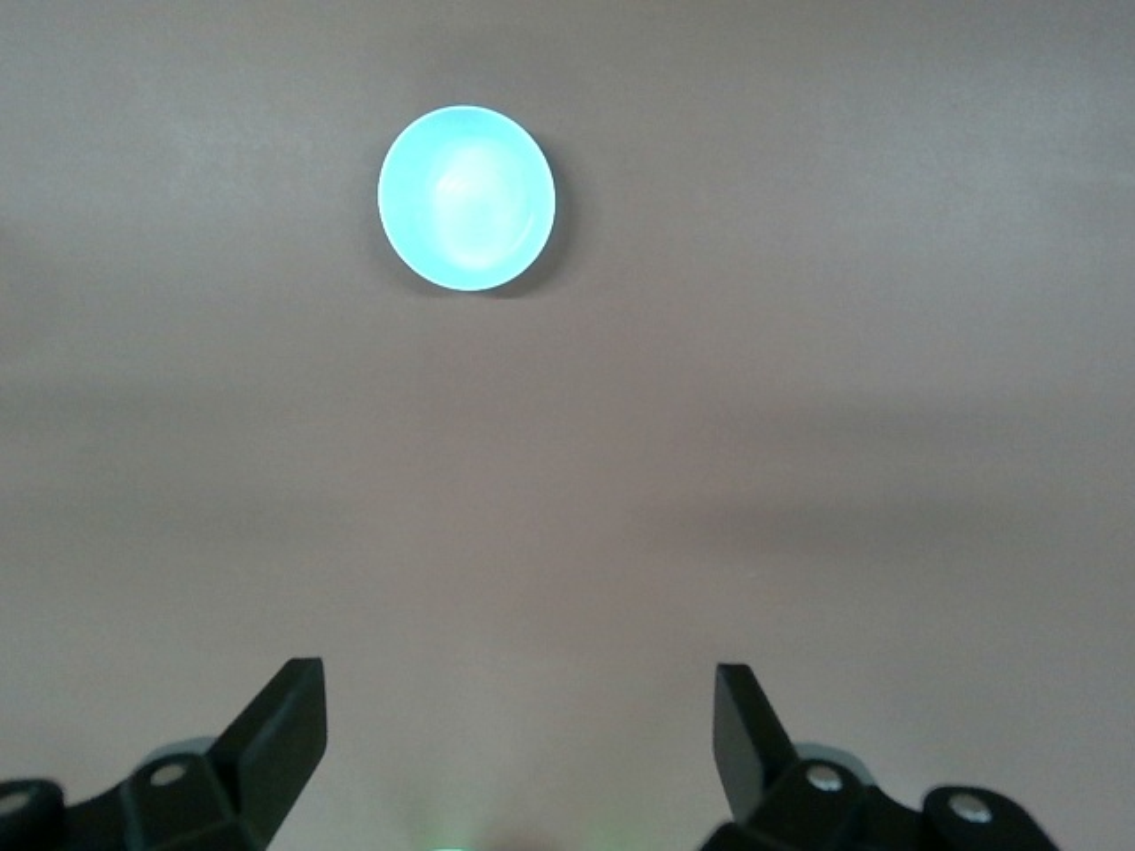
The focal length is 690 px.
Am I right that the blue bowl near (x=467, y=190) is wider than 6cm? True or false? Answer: True
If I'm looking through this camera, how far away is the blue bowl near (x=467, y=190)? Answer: 48.6cm
